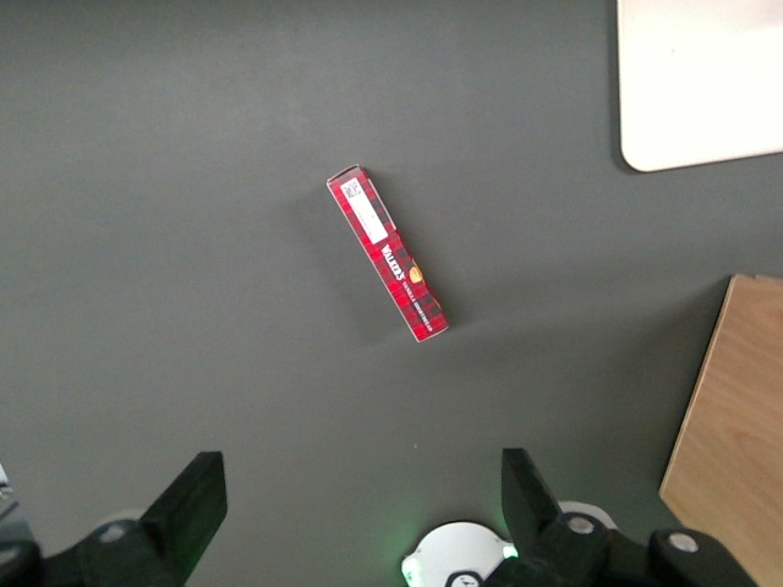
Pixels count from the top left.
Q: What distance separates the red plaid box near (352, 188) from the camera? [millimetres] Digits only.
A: 519
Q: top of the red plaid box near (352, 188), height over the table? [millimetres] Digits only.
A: 98
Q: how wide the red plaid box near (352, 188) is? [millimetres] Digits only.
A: 41
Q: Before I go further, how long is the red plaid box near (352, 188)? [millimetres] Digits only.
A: 221
